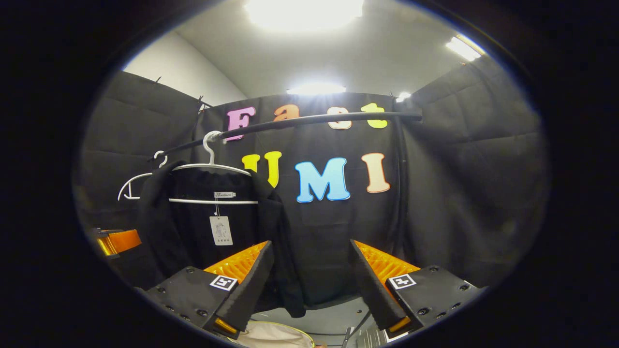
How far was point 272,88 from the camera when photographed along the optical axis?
297.1 centimetres

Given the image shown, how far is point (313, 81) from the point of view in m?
2.690

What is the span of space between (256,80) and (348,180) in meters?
3.265

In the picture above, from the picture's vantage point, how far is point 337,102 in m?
1.119

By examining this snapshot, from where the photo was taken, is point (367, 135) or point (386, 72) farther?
point (386, 72)

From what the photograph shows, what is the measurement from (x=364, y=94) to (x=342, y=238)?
4.364 ft

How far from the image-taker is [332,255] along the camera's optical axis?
909mm

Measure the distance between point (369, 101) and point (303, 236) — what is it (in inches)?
51.90

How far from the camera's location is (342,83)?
266.4 centimetres

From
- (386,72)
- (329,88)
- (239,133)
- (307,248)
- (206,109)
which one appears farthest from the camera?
(329,88)

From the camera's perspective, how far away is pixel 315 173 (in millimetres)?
1019

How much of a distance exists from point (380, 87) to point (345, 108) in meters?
2.477

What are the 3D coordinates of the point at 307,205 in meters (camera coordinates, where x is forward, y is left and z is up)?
(0.999, 0.021, -0.205)

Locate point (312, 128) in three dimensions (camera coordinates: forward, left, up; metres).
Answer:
(1.074, -0.016, 0.409)

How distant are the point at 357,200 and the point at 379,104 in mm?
947

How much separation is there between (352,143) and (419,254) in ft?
3.169

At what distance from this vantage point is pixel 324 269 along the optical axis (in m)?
0.888

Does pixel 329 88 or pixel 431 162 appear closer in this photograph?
pixel 431 162

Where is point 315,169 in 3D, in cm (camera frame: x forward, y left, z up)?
(102.3, -3.0, 5.9)

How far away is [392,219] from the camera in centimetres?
92.4

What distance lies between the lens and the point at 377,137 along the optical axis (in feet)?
3.323

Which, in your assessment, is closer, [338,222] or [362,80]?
[338,222]

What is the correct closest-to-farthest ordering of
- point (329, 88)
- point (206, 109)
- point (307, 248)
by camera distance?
point (307, 248) < point (206, 109) < point (329, 88)
